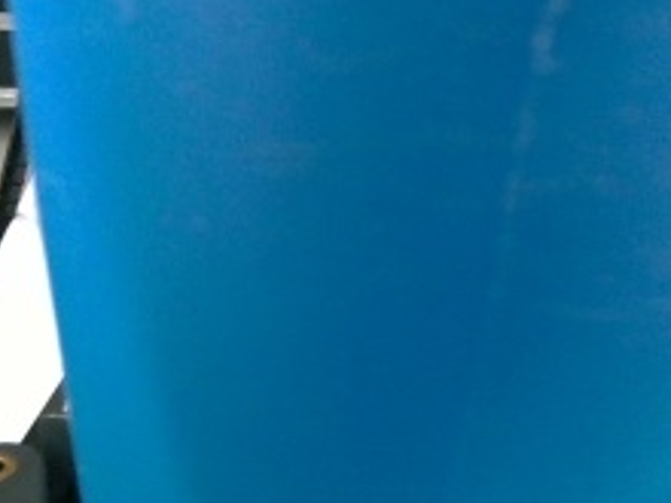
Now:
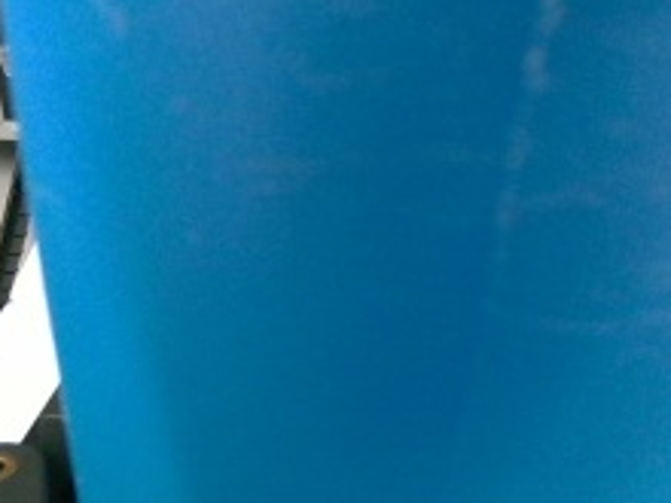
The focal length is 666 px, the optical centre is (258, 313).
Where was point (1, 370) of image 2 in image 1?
[10, 275]
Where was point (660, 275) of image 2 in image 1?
moved
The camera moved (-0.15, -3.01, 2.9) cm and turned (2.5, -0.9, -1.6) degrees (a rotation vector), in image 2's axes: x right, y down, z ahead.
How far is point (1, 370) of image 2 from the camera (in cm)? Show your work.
Match in image 1: (10, 275)
Lens distortion: small
With the camera's turn undone = (10, 275) rotated by (-2.5, 0.9, 1.6) degrees = (23, 298)
Disparity in y = 298 - 370 = -72 px
Pixels from centre = 298 - 313 = -15 px
Depth = (focal length * move down - pixels from centre * move ahead) / disparity = (666 * (-3.01) - (-15) * 2.9) / (-72) = (-2004.66 - (-43.5)) / (-72) = -1961.16 / (-72) = 27.2 cm
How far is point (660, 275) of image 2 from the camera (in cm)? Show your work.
Match in image 1: it moved, so can't triangulate
Depth by eye: about 4.4 cm
